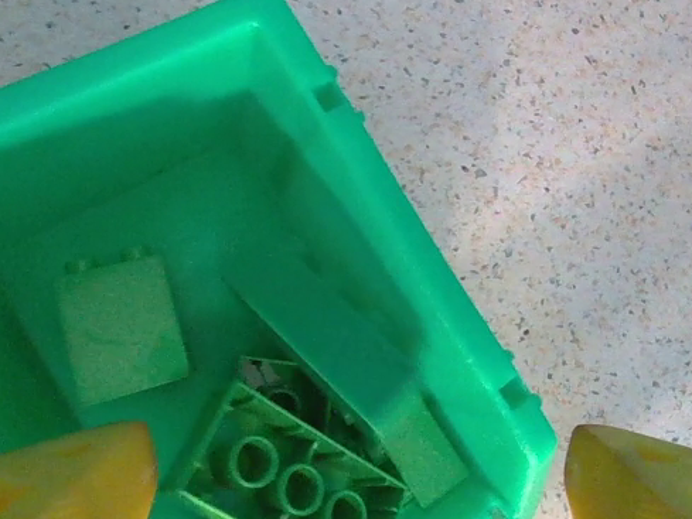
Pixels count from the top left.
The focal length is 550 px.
Q: To touch the square brick at (118, 330) and then the brick turned underside-up, should the gripper travel to the left or right?
A: Right.
Q: A curtain is lowered over the photo from its top edge. Which of the square brick at (118, 330) or the brick turned underside-up gets covered first?
A: The square brick.
Q: With y measured upward from the image's bottom edge, which of the square brick at (118, 330) or the brick turned underside-up comes first when sorting by y ascending?
A: The brick turned underside-up.
Q: Would a hand coming straight in from the right edge of the frame pass the brick turned underside-up's horizontal position before reaching the square brick at (118, 330)'s?
A: Yes.
